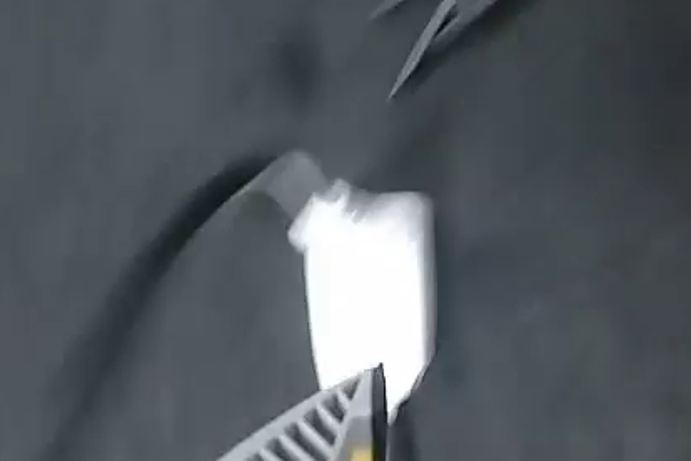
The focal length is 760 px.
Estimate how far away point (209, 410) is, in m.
0.253
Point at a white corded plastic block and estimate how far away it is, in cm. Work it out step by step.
Position in the image: (369, 293)
Edges: (306, 297), (434, 297)
Size in pixels = 434 − 306 = 128 px
Actual size ≈ 4.1 cm
Depth = focal length × actual size / size in pixels = 760 × 4.1 / 128 = 24.3 cm
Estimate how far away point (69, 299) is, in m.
0.263
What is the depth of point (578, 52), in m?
0.210
